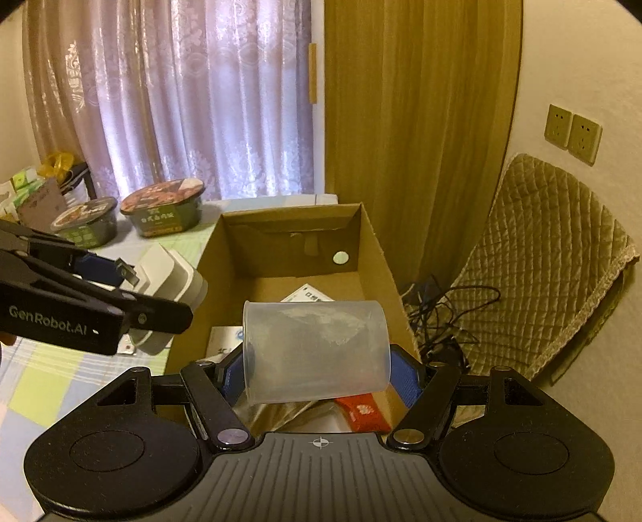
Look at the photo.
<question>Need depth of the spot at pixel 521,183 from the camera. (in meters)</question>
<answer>0.52 meters</answer>
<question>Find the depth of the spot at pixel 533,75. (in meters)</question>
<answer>0.43 meters</answer>
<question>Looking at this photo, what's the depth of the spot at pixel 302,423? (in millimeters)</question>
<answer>292 millimeters</answer>
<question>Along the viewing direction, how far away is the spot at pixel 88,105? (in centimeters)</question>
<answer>108 centimeters</answer>
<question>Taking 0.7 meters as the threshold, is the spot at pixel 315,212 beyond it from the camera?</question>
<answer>nope</answer>
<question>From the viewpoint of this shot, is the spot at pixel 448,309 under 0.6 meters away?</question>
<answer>nope</answer>
